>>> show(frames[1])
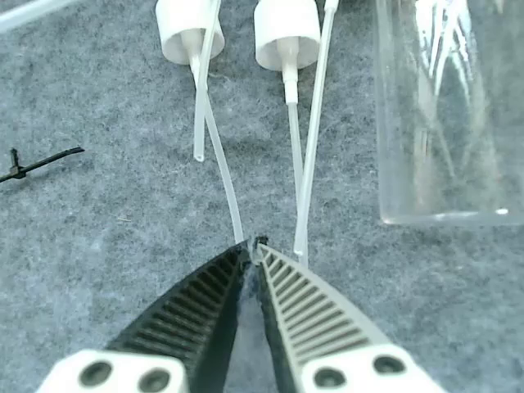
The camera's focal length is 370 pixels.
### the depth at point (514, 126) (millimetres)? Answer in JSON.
{"estimate_mm": 119}

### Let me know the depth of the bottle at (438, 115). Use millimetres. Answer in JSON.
{"estimate_mm": 124}

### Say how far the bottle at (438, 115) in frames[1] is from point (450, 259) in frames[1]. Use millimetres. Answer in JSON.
{"estimate_mm": 48}

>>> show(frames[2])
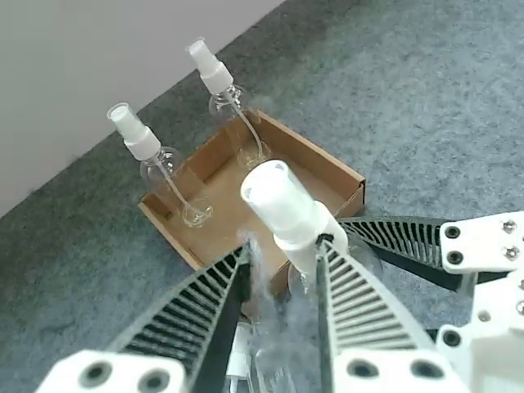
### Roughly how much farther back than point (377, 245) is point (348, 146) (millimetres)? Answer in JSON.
{"estimate_mm": 217}

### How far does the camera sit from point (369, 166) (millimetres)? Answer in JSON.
{"estimate_mm": 362}

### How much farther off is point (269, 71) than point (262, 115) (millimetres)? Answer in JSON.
{"estimate_mm": 91}

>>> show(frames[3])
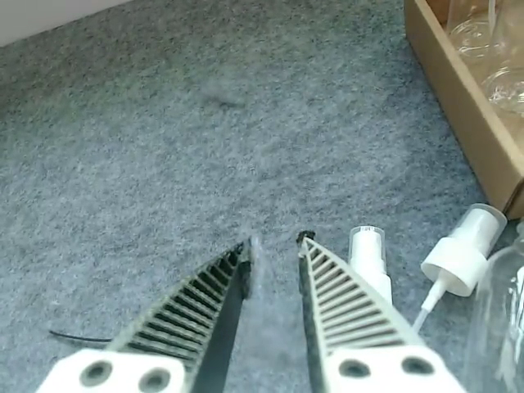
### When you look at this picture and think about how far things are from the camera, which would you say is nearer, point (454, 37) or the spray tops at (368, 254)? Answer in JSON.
{"estimate": "spray tops at (368, 254)"}

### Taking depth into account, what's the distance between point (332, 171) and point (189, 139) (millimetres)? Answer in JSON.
{"estimate_mm": 112}

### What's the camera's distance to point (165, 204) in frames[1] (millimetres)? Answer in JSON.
{"estimate_mm": 148}

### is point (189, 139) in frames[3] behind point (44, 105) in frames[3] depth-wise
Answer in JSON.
{"estimate": false}

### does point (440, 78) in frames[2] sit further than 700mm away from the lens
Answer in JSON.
{"estimate": false}

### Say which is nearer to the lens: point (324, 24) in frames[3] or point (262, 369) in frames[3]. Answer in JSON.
{"estimate": "point (262, 369) in frames[3]"}

